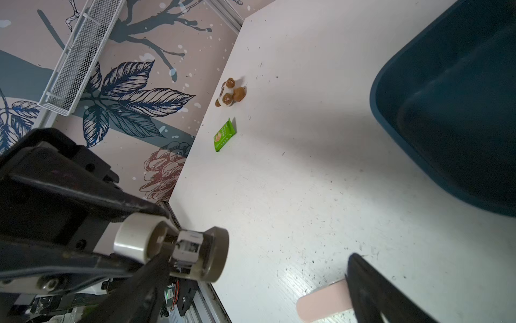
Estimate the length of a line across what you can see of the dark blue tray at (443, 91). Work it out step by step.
True size ≈ 15.2 cm
Edges: (443, 13), (443, 188)
Size in pixels = 188 - 13 = 175 px
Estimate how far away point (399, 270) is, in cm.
18.4
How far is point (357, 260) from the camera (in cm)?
8.5
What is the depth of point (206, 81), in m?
0.721
